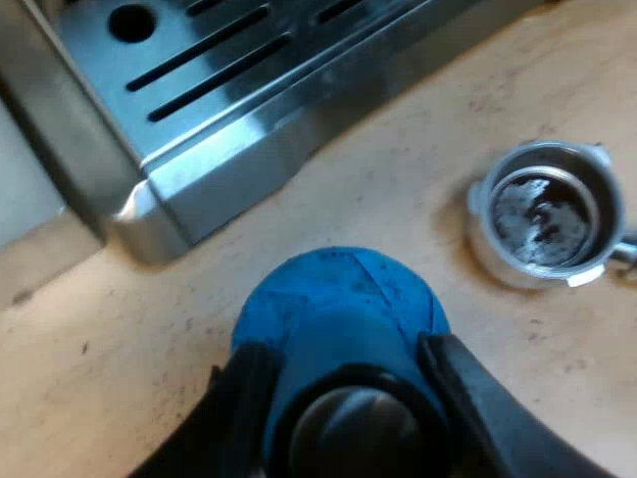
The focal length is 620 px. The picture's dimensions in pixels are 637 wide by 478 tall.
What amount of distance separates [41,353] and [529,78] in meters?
0.272

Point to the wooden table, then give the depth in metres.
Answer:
(91, 380), 0.269 metres

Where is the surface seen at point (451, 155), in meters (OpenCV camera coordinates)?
(0.067, -0.042, 0.311)

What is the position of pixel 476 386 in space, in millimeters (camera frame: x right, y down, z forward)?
(24, 23, 95)

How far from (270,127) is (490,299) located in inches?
5.13

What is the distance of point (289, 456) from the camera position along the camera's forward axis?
0.082 meters

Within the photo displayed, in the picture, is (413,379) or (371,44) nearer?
(413,379)

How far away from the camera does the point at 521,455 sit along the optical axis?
0.077 meters

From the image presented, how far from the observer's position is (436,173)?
1.009 feet

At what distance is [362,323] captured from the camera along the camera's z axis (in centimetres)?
10.9

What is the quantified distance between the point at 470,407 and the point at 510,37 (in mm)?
289

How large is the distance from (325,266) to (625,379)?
0.210 meters

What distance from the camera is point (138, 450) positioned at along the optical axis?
261mm

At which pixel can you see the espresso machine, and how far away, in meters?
[224, 105], 0.248 meters

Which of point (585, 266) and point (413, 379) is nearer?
point (413, 379)

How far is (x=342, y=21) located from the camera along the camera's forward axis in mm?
263

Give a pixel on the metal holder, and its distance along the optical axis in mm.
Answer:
(481, 223), 262 mm

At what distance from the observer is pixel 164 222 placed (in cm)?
24.9

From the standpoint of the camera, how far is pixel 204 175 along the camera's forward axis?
24.4 cm
